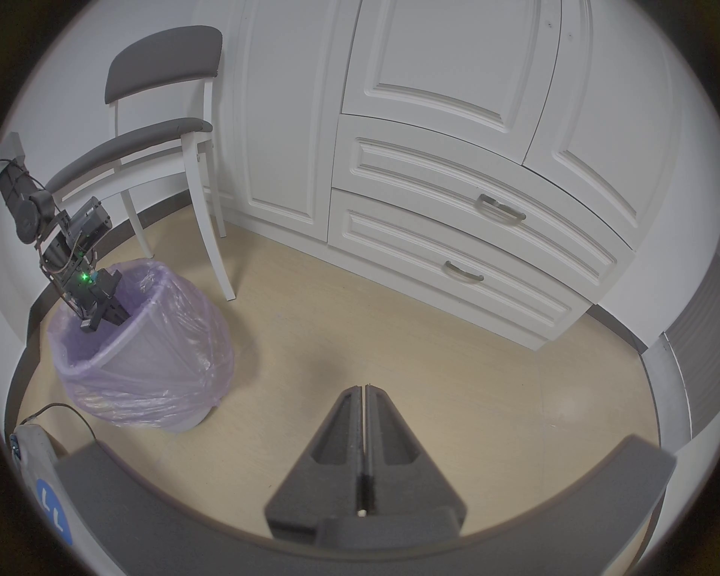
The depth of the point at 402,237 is 19.4 in.
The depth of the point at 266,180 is 21.3 in.
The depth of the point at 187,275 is 20.4 in.
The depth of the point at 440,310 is 23.2 in.
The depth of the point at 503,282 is 17.1 in.
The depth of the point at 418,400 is 15.1 in.
